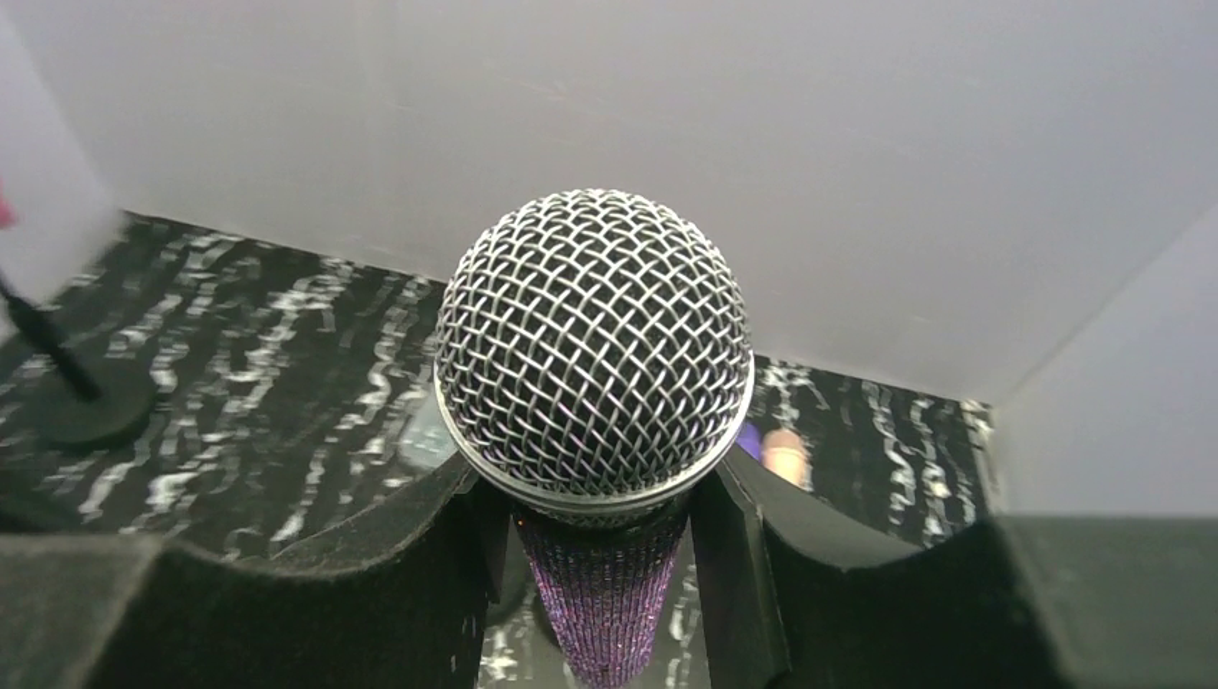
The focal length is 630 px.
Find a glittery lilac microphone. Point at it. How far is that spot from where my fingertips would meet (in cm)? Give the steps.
Where the fingertips would meet: pixel (602, 430), depth ≈ 14.9 cm
Glittery lilac microphone: pixel (593, 352), depth ≈ 8.1 cm
Ahead = object depth - fingertip depth = 8.1 - 14.9 = -6.8 cm
Right of the fingertips ≈ 0.0 cm
Down from the fingertips ≈ -1.9 cm
Straight-line distance = √(ahead² + right² + down²) = √((-6.8)² + 0.0² + (-1.9)²) = 7.1 cm
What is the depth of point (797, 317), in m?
0.76
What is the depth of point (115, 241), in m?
0.78
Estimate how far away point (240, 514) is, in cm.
57.8
